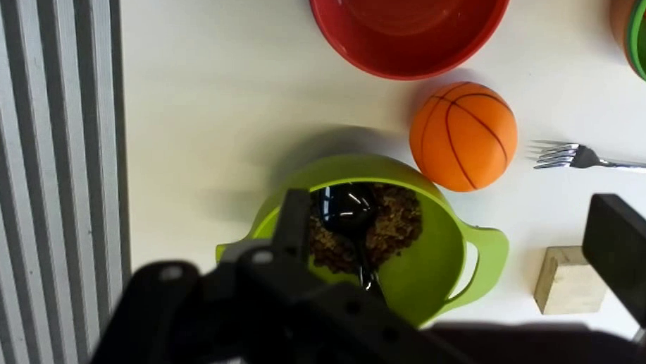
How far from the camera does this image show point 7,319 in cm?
159.6

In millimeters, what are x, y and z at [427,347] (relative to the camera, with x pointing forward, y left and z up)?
(80, -16, -25)

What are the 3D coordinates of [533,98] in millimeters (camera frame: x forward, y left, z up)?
(445, -187, 74)

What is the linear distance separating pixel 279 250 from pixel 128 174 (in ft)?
1.315

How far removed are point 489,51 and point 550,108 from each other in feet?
0.278

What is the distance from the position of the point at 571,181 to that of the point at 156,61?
39.8 centimetres

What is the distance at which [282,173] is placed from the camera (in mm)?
488

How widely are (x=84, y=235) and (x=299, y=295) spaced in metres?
1.501

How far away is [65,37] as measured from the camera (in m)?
1.155

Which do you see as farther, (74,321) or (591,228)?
(74,321)

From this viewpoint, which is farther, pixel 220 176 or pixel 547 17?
pixel 220 176

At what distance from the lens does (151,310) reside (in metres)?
0.100

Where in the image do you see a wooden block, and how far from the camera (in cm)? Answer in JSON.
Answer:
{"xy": [566, 286], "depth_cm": 53.7}

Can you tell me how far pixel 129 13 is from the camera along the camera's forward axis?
15.67 inches

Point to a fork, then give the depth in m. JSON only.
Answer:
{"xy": [630, 166], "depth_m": 0.487}

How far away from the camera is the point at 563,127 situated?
462 mm

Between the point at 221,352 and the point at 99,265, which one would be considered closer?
the point at 221,352

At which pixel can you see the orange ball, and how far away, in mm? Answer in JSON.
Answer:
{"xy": [464, 137], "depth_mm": 384}

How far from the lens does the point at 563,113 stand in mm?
455

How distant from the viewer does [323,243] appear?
20.18 inches

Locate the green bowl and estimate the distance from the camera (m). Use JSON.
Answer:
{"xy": [429, 262], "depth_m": 0.485}
